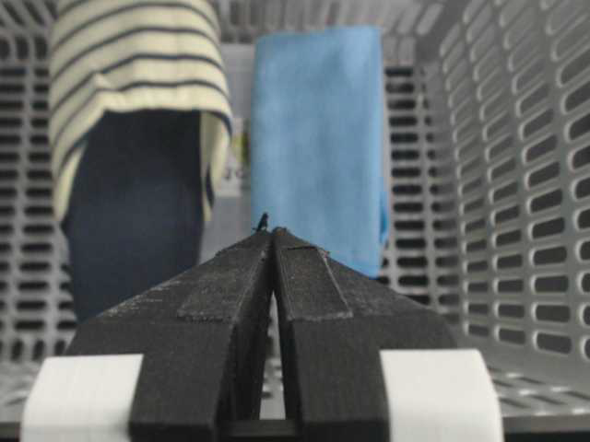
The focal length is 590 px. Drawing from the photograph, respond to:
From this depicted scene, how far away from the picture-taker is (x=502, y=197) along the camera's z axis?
394 millimetres

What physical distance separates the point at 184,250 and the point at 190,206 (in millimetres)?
28

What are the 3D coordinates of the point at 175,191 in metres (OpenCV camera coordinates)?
(-0.067, -0.016, 0.362)

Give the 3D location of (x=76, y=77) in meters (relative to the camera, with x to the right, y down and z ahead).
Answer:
(-0.122, -0.082, 0.344)

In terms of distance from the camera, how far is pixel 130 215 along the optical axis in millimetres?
353

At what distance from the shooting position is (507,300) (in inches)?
14.68

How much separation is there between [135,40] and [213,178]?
0.304 ft

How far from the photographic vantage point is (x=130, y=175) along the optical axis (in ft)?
1.169

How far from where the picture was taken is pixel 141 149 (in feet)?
1.174

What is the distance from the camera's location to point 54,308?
40.8 centimetres

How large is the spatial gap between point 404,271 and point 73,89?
10.45 inches

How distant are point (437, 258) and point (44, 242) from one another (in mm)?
298

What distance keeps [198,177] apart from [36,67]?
197mm

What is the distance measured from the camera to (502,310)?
0.387 meters

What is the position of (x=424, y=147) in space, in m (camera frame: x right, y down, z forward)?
(0.113, -0.056, 0.471)

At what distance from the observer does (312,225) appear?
343 mm

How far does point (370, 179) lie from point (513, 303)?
4.79 inches

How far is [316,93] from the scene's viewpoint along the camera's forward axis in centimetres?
36.8
